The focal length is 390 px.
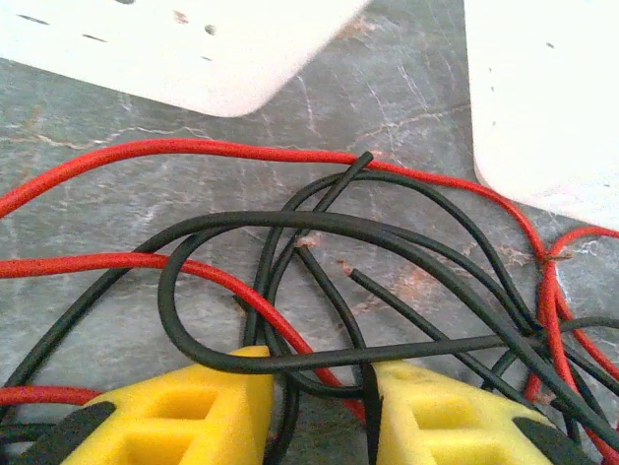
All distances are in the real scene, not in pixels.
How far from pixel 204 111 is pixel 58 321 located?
0.058 metres

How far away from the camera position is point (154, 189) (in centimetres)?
8.8

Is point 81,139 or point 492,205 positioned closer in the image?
point 81,139

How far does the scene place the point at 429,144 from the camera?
0.117 m

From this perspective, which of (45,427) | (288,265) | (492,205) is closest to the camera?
(45,427)

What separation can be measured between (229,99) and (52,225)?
0.051 metres

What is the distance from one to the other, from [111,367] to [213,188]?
0.044 metres

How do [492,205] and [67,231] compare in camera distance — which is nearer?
[67,231]

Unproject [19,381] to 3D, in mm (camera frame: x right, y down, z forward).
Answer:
(-53, 27, 69)

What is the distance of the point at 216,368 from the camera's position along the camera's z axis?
0.061m

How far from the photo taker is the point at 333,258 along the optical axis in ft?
0.332

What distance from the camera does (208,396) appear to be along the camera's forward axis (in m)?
0.060

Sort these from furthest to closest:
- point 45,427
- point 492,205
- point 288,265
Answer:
point 492,205 > point 288,265 > point 45,427

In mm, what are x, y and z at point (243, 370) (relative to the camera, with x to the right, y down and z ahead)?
(-11, 22, 62)

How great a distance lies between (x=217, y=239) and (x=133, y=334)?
0.091 feet

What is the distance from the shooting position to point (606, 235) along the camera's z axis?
13.0 cm

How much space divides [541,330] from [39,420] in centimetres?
12.7

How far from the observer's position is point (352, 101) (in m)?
0.113

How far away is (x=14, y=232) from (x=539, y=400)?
13.7 centimetres

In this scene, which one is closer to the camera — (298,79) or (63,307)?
(63,307)

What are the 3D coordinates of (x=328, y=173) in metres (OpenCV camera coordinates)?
(0.005, -0.016, 0.104)

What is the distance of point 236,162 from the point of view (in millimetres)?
97

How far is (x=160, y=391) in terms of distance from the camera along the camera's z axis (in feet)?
0.194
